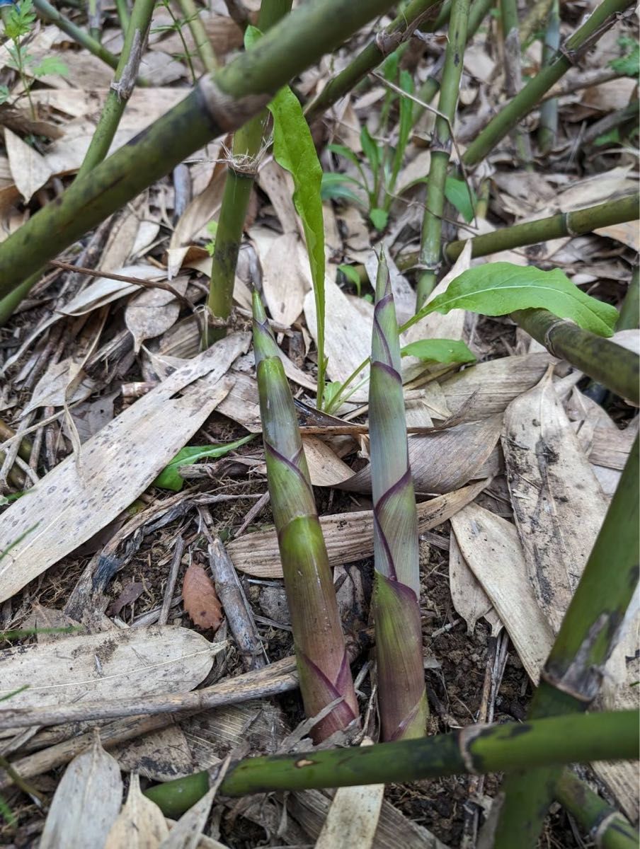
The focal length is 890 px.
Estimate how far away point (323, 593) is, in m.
0.418
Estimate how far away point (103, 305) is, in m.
0.624
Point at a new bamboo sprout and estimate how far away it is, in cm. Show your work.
Position in the image: (393, 534)
Edge pixels: (382, 259), (403, 734)
Apparent size = sqrt((403 - 382)^2 + (734 - 259)^2) = 475 px
Actual size: about 22.6 cm
Distance from the camera = focal length * actual size / apparent size = 890 * 22.6 / 475 = 42.3 cm
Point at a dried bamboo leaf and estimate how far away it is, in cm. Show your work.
Position in the image: (551, 496)
Edge pixels: (538, 383), (558, 628)
Apparent size = sqrt((558 - 538)^2 + (628 - 383)^2) = 246 px
Actual size: about 13.9 cm
Distance from the camera = focal length * actual size / apparent size = 890 * 13.9 / 246 = 50.3 cm
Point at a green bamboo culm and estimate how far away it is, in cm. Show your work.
Position in the image: (420, 758)
Edge pixels: (144, 792), (637, 731)
Apparent size = sqrt((637 - 144)^2 + (792 - 731)^2) = 497 px
Actual size: about 18.6 cm
Distance from the camera = focal length * actual size / apparent size = 890 * 18.6 / 497 = 33.3 cm
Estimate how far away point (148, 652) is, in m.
0.453
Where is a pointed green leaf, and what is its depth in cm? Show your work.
Position in the image: (521, 296)
Edge pixels: (435, 298), (616, 310)
Apparent size = sqrt((616 - 435)^2 + (310 - 298)^2) = 181 px
Actual size: about 10.3 cm
Distance from the camera = focal length * actual size / apparent size = 890 * 10.3 / 181 = 50.6 cm
